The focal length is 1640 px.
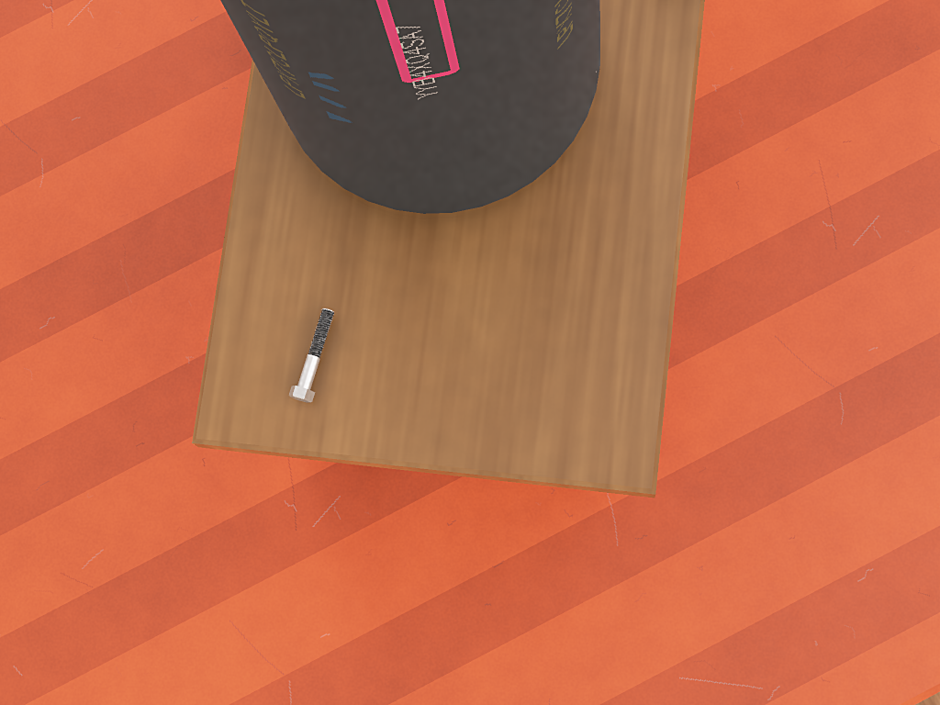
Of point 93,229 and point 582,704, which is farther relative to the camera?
point 93,229

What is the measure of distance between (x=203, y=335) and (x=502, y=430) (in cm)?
14.5

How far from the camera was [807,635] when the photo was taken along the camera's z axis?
0.44 metres

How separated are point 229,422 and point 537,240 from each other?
7.8 centimetres

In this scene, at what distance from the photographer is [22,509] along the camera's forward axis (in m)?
0.46

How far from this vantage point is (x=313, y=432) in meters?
0.36

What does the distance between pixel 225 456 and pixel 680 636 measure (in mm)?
135

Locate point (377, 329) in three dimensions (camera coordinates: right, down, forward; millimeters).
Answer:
(-20, -5, 360)

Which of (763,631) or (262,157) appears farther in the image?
(763,631)

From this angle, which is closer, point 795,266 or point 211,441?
point 211,441

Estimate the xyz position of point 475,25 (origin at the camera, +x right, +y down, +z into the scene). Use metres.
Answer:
(0.001, -0.053, 0.268)

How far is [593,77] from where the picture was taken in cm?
35.0

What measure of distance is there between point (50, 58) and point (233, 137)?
6.2 centimetres

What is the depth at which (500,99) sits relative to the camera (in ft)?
1.00

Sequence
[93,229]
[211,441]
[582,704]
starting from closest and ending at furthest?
[211,441] → [582,704] → [93,229]

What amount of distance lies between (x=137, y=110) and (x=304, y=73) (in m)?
0.21

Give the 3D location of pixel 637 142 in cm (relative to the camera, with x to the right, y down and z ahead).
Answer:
(3.7, -4.7, 36.4)

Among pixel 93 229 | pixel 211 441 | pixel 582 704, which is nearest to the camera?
pixel 211 441

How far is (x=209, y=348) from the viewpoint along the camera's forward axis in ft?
1.19

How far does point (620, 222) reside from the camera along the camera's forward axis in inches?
14.21

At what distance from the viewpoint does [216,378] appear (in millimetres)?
361

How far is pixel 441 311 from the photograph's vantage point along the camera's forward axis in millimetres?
360

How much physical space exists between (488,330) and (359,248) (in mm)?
35
